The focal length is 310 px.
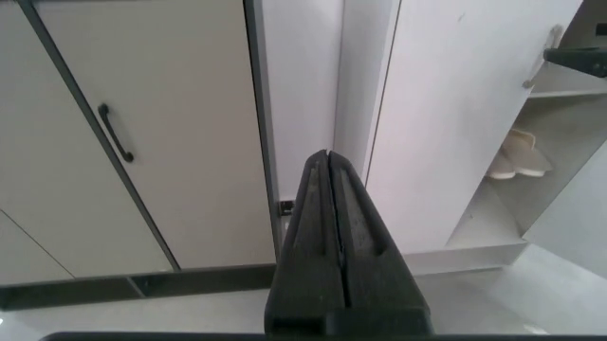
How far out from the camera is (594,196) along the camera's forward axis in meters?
0.639

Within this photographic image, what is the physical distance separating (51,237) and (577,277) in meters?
1.316

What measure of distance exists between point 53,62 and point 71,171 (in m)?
0.193

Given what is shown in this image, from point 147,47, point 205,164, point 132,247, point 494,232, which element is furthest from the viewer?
point 494,232

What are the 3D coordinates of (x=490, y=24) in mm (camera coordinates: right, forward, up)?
(255, 416, 205)

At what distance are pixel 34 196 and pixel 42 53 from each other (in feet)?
0.923

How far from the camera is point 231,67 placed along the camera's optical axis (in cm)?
42.7

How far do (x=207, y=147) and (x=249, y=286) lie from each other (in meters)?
0.474

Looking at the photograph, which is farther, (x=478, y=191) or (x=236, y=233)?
(x=478, y=191)

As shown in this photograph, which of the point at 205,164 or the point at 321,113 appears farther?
the point at 321,113

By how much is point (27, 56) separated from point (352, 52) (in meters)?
0.490

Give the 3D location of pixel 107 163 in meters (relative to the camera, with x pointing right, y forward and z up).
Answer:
(-0.321, 0.507, 0.019)

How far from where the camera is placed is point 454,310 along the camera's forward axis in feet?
2.667

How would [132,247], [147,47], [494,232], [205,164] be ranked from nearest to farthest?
[147,47]
[205,164]
[132,247]
[494,232]

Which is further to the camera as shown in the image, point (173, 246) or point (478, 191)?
point (478, 191)

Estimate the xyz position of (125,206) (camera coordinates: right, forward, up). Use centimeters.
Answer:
(-33.2, 58.0, -6.0)

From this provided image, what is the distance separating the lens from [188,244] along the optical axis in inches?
26.54

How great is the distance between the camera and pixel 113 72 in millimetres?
411

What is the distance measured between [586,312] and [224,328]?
0.944m

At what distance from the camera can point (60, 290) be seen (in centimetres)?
78.7

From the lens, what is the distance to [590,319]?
0.799 meters

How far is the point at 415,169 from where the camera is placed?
580 mm

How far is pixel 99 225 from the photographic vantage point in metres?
0.604
